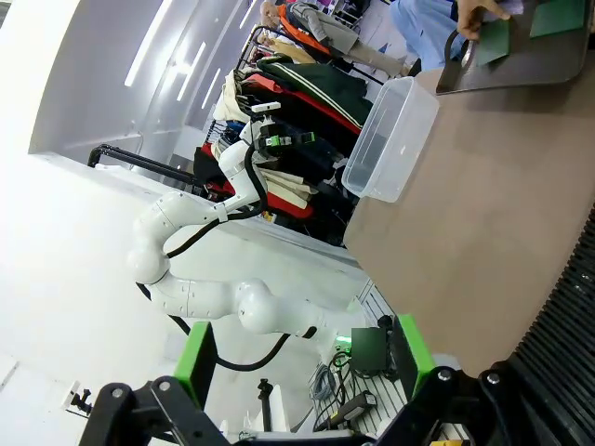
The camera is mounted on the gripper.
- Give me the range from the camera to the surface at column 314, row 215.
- ~225 cm.
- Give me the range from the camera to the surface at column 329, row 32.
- ~286 cm.
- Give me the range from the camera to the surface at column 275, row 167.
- ~205 cm.
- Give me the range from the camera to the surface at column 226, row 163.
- ~89 cm.
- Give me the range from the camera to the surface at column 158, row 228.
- ~81 cm.
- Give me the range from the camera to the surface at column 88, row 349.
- ~212 cm.
